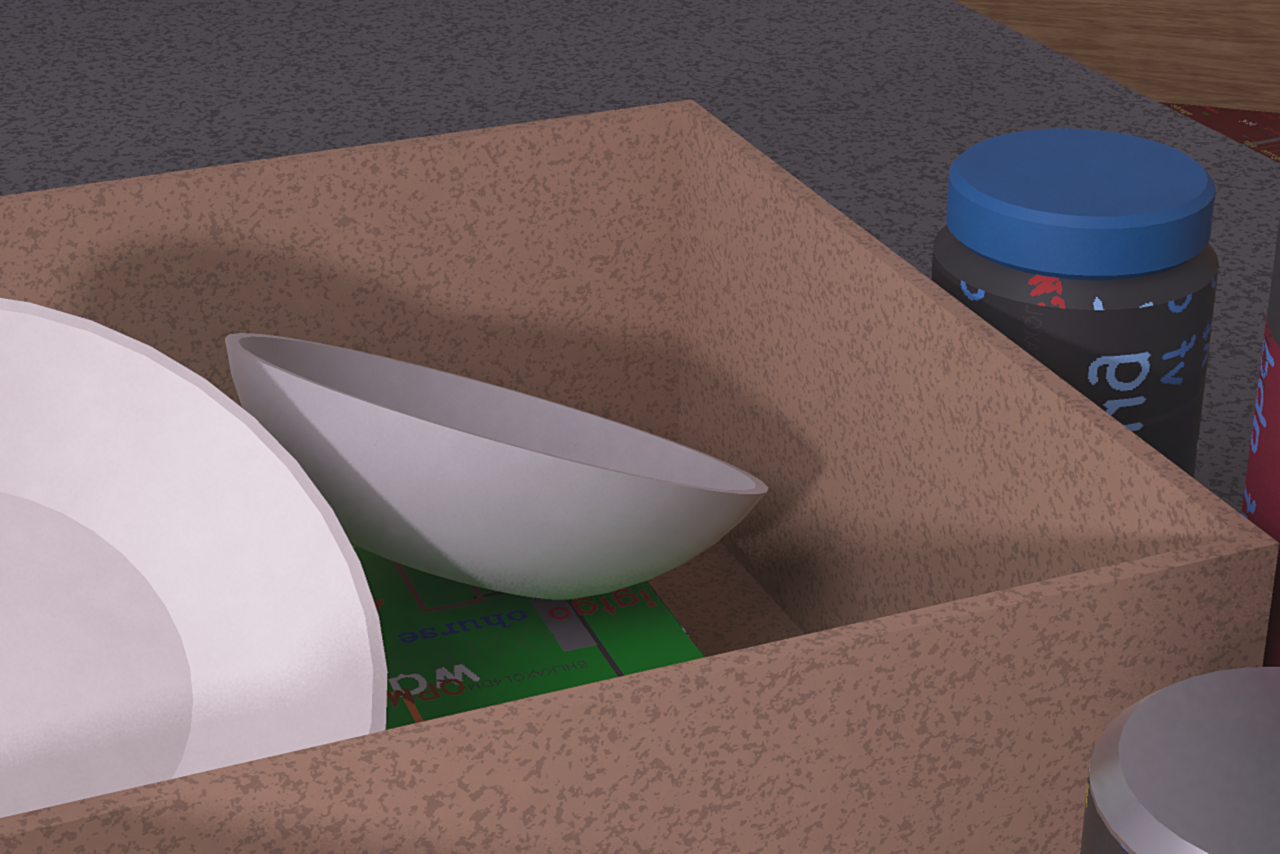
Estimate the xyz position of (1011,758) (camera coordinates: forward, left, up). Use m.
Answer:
(0.432, -0.066, -0.059)

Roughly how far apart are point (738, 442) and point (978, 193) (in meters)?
0.13

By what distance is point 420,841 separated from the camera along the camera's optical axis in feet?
1.27

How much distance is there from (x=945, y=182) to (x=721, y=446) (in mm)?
299

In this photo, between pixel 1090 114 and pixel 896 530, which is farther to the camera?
pixel 1090 114

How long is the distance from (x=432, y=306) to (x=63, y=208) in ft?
0.33

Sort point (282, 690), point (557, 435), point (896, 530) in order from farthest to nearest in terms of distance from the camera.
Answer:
point (557, 435), point (896, 530), point (282, 690)

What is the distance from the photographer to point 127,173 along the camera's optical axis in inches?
36.77

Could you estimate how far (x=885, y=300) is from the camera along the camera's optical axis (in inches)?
21.74

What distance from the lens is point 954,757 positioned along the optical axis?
0.43m

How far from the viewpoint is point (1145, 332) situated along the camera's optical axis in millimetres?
535

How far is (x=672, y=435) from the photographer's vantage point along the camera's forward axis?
686 mm

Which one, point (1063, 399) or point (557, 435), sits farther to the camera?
point (557, 435)

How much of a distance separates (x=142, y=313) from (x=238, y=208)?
0.117 ft

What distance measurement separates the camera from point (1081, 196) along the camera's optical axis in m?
0.54

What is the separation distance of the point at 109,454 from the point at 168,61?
59.7 cm

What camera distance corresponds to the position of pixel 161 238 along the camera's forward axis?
601 mm

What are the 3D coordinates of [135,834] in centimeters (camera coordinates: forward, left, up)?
(36.6, 7.6, -6.1)

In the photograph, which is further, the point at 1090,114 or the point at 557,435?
the point at 1090,114

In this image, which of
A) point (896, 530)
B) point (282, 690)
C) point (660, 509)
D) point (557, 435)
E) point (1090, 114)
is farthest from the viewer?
point (1090, 114)

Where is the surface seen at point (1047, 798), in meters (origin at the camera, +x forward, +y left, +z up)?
(0.439, -0.074, -0.067)

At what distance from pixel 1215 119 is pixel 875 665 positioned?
133.86 inches

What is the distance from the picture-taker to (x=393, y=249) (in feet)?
2.06
